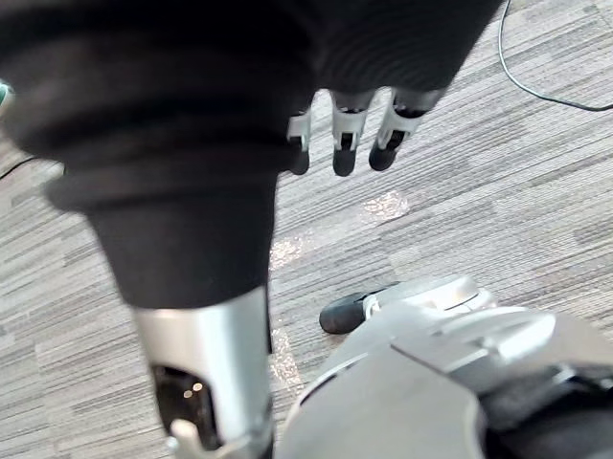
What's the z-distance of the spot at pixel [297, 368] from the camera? ~0.562 metres
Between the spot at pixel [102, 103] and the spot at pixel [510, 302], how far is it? ~0.615 metres
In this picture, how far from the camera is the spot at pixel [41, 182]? ~0.797 metres
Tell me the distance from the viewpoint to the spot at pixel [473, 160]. ~0.548 metres
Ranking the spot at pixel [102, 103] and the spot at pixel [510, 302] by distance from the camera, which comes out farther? The spot at pixel [510, 302]
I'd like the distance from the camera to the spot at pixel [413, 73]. ~0.082 metres
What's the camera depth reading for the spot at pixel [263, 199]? ~0.063 metres
